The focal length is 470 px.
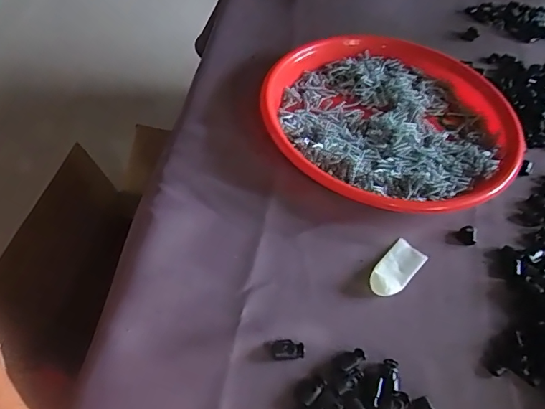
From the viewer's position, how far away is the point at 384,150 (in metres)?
0.41

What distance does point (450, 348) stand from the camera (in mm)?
319

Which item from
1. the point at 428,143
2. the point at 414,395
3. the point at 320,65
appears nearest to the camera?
the point at 414,395

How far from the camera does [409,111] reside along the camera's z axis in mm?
455

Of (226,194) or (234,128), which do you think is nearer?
(226,194)

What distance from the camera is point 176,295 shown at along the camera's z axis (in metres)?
0.33

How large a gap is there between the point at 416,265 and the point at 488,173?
109 millimetres

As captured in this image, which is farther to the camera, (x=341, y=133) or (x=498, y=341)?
(x=341, y=133)

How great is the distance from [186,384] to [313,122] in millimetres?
258

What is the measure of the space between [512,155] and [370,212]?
137 mm

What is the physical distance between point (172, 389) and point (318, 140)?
0.783 ft

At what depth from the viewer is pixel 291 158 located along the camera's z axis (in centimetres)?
38.8

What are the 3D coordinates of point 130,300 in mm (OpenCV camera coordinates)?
(-98, 66, 323)

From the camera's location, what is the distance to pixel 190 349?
30.6cm

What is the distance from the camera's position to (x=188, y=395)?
28.8 cm

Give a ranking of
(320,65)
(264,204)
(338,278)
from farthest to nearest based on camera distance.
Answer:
(320,65) → (264,204) → (338,278)

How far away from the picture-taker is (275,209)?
0.38 meters

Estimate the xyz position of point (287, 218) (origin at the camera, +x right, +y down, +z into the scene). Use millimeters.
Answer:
(12, 11, 379)

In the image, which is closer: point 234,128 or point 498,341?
point 498,341

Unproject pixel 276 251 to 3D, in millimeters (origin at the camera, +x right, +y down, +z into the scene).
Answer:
(3, 36, 359)

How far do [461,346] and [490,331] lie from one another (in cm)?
2.8

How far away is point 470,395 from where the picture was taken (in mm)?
301

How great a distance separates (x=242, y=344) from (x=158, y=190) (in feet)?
0.49
